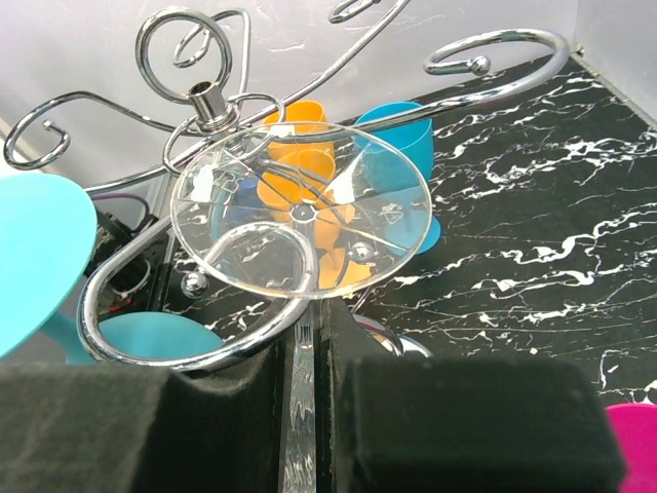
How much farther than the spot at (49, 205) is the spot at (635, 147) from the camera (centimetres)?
approximately 33.4 cm

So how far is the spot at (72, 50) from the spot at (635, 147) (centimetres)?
approximately 84.8 cm

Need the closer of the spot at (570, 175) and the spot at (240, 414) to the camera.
the spot at (240, 414)

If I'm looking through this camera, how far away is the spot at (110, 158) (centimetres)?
approximately 81.4 cm

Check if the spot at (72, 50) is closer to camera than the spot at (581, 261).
nope

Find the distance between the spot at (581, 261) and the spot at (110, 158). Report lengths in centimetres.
approximately 83.6 cm

